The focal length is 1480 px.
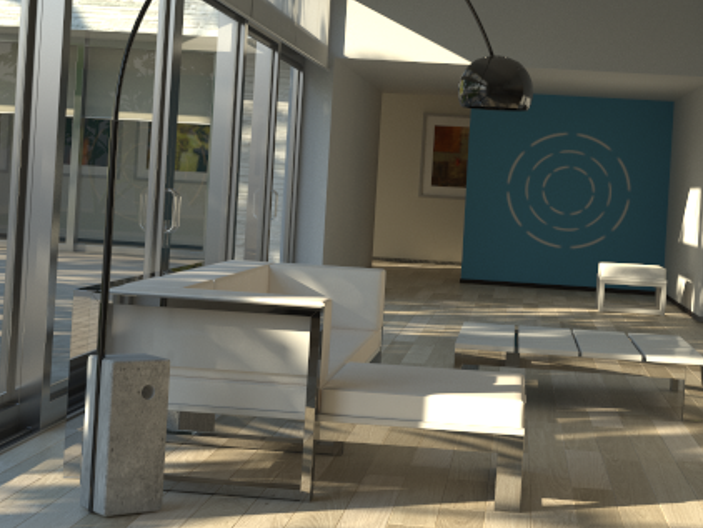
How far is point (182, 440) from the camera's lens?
5.82m

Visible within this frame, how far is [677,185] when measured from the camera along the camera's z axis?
51.4ft

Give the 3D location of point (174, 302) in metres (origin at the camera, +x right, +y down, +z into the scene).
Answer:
(-0.59, 0.12, 4.92)

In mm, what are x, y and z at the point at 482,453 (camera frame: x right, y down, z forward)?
(528, 763, 5975)

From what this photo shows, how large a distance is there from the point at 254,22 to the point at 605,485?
5088mm

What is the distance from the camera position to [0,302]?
18.9 feet

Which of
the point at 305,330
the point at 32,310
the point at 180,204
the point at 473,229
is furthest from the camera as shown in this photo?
the point at 473,229

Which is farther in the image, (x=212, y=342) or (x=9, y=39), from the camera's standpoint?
(x=9, y=39)

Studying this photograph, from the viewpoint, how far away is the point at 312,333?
488cm

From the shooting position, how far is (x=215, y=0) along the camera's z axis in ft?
28.7

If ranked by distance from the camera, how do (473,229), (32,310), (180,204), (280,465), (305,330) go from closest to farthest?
(305,330), (280,465), (32,310), (180,204), (473,229)

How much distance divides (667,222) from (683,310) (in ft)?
7.71

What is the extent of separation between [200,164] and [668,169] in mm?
8987

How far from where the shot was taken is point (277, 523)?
4582 mm

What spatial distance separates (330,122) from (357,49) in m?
0.71

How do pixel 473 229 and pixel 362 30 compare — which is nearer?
pixel 362 30

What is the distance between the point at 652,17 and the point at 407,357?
531 centimetres

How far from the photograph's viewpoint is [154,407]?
460 cm

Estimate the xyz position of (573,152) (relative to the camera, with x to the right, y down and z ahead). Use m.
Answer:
(2.52, -1.27, 16.61)

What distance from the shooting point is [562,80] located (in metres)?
14.5

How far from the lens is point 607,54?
43.1 ft

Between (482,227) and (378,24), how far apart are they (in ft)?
13.2
